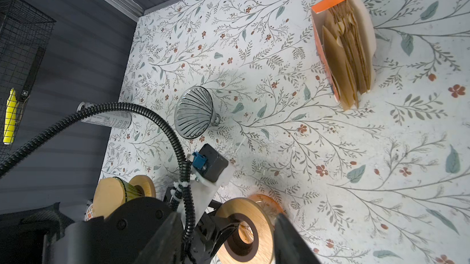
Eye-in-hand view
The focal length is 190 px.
If this photo were flipped top-to-bottom, would the coffee filters seen at <346, 56> appear to the left or right of the dripper seen at <193, 111>? right
If a person looks straight into the lens, is the dripper seen at <193, 111> on their left side relative to the coffee filters seen at <346, 56>? no
